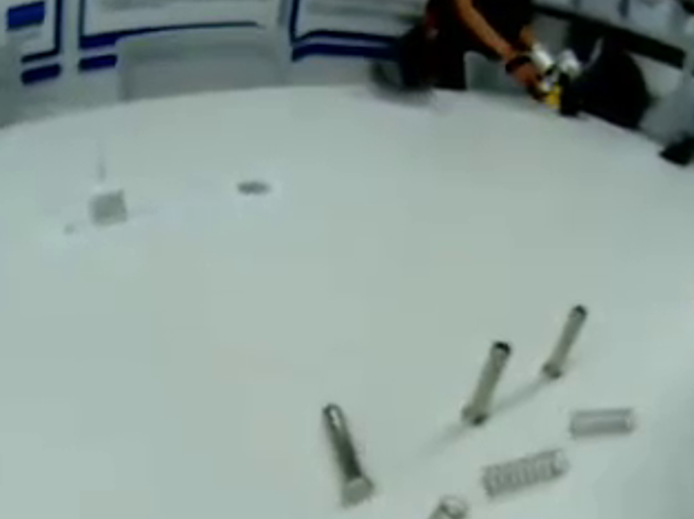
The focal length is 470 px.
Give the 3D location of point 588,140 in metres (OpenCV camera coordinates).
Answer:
(0.639, -0.341, 1.130)

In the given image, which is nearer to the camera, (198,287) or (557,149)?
(198,287)

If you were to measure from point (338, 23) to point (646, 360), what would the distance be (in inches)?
94.08

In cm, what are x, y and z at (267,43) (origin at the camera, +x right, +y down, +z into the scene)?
(-20.5, -53.2, 106.1)

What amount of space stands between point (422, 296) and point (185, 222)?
0.244 meters

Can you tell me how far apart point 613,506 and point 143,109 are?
95.7 cm

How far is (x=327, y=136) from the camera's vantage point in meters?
0.751

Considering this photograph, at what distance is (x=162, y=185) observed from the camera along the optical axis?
1.728 feet

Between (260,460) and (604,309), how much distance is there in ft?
1.125

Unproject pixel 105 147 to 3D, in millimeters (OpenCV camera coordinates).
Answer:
(-373, -180, 645)

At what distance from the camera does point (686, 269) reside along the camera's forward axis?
0.515m

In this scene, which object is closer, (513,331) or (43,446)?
(43,446)

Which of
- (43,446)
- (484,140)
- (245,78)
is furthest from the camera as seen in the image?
(245,78)

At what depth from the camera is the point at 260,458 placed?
0.767 ft

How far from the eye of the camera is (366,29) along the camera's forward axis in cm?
239.5

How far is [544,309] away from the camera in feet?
1.272

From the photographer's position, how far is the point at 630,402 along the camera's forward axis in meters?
0.292

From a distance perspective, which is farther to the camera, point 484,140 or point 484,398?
point 484,140

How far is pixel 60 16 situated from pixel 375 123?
1.627m

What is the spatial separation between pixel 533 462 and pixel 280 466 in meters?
0.142

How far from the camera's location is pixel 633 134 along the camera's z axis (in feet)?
4.941

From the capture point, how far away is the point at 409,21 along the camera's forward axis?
249.5 cm

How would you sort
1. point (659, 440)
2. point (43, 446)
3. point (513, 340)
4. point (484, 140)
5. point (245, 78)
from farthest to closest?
1. point (245, 78)
2. point (484, 140)
3. point (513, 340)
4. point (659, 440)
5. point (43, 446)
